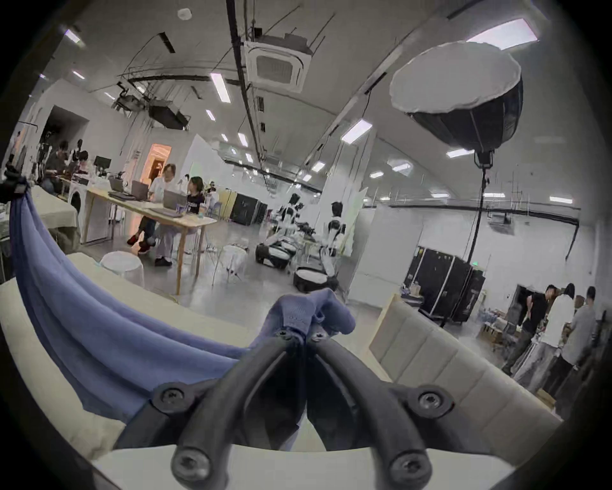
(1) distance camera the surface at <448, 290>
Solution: Around 3.02 m.
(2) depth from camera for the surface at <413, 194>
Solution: The camera is 6.99 m from the surface at <413, 194>.
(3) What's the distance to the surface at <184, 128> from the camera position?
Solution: Its depth is about 4.82 m.
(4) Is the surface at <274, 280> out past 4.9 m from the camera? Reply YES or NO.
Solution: NO.
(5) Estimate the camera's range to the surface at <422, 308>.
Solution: 3.33 m from the camera.
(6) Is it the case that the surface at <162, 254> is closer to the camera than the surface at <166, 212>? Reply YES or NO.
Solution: NO.
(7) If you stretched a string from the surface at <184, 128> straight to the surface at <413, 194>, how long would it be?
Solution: Approximately 9.79 m.
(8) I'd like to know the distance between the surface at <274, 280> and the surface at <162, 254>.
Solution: Estimated: 1.78 m.
